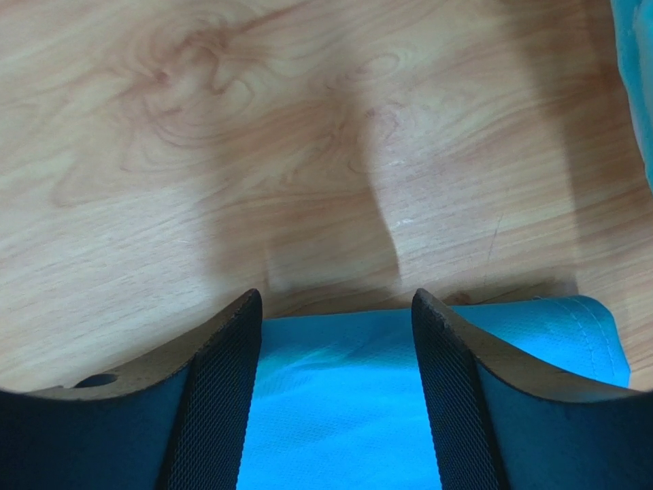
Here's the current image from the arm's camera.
The camera sees the point at [20, 363] at a depth of 0.160 m.
The distance between the camera and the point at [200, 45] comes out to 0.126 m.
By my estimate, the point at [534, 177] is 0.152 m from the camera.
Relative to the camera, the point at [496, 324] sits at a depth of 0.153 m.
Seen from the camera, the point at [400, 273] lies at a depth of 0.161 m.
The z-distance from the camera to the point at [233, 210] is 0.146 m.
